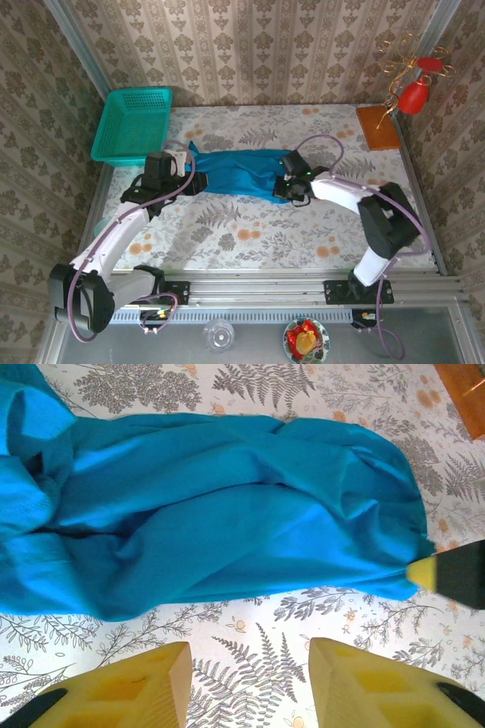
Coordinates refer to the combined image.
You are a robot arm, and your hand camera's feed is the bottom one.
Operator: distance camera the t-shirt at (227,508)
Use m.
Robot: ~0.243 m
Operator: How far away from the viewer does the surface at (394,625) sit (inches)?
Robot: ~13.2 in
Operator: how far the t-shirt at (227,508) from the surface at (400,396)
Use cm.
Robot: ~43.2 cm
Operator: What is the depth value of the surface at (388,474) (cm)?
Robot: ~35.3 cm
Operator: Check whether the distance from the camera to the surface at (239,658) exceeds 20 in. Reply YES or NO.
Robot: NO
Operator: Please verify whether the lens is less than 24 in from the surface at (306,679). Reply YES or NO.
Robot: YES
